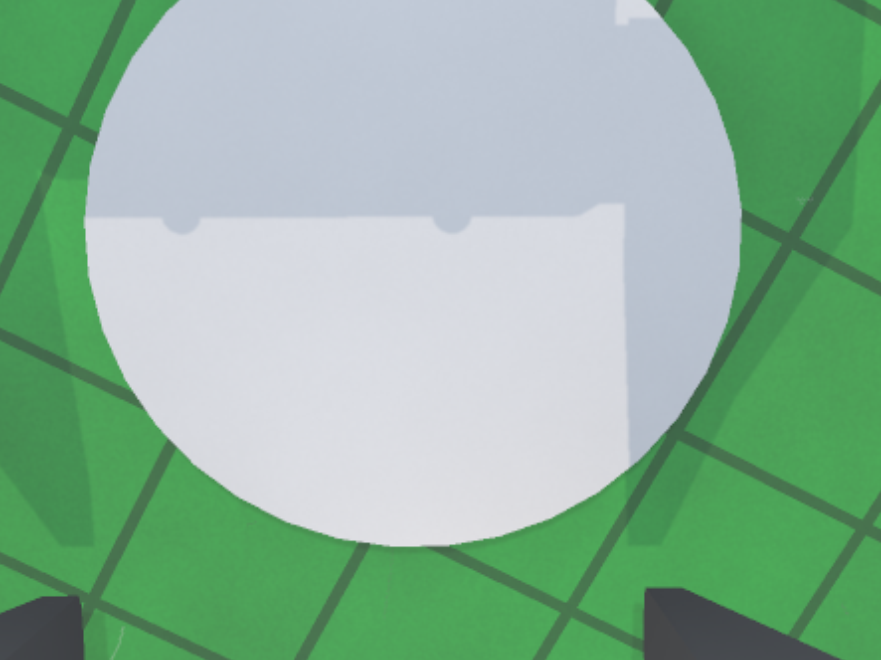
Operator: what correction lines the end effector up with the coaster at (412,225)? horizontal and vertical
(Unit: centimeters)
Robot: right by 0.7 centimetres and up by 5.5 centimetres
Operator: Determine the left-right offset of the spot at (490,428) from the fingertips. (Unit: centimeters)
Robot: right by 1.7 centimetres
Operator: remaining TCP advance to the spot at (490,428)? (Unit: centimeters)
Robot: roughly 0.5 centimetres
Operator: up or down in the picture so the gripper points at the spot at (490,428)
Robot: up
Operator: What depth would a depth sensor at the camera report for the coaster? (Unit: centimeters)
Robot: roughly 13.7 centimetres
